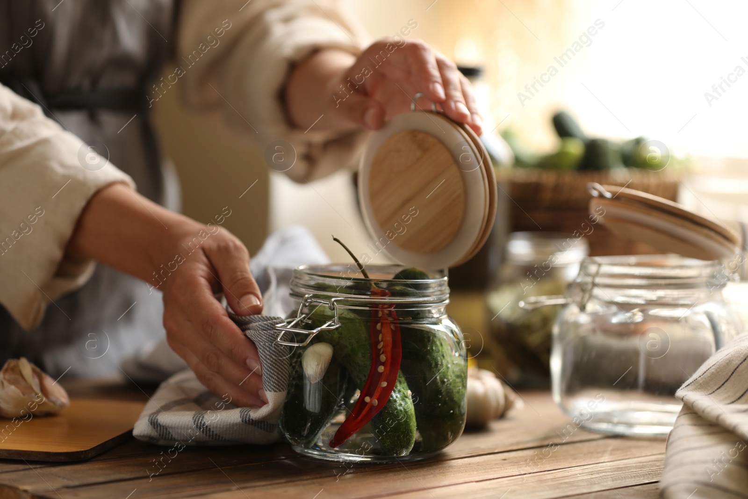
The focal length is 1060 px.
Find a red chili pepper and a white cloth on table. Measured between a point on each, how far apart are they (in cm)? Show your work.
Red chili pepper: pixel (376, 372), depth ≈ 63.3 cm
White cloth on table: pixel (208, 408), depth ≈ 71.7 cm
Difference in the image plane ≈ 11.9 cm
Depth difference = 71.7 - 63.3 = 8.4 cm
Distance = sqrt(difference in the image plane^2 + depth difference^2) = sqrt(11.9^2 + 8.4^2) = 14.6 cm
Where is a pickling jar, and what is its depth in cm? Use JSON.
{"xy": [634, 340], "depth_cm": 74.8}
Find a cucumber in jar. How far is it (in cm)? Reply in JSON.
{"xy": [433, 375], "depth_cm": 64.5}
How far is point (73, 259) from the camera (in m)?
0.79
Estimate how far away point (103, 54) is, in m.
0.97
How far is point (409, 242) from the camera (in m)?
0.74
